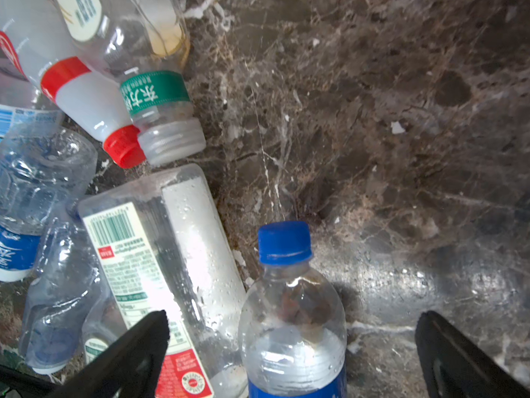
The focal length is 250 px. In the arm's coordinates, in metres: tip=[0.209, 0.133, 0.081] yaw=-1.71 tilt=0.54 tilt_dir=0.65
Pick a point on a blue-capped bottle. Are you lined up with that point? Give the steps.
Blue-capped bottle: at (292, 324)
Spot straight below the gripper: (336, 254)
Error right in the image ≈ -0.012 m
Error up in the image ≈ -0.021 m
Image right, in the arm's axes = (cos(yaw), sin(yaw)) = (cos(-1.71), sin(-1.71)) = (-0.139, -0.990)
Image up, in the arm's axes = (-sin(yaw), cos(yaw)) = (0.990, -0.139)
Move = error right × image right + error up × image up = -0.012 × (-0.139, -0.990) + (-0.021) × (0.990, -0.139) = (-0.019, 0.015) m
Target = tip + move = (0.209, 0.133) + (-0.019, 0.015) = (0.190, 0.148) m
Length of the move = √((-0.019)² + 0.015²) = 0.024 m
Lined up (within 0.02 m)? 0.024 ≥ 0.02, so no
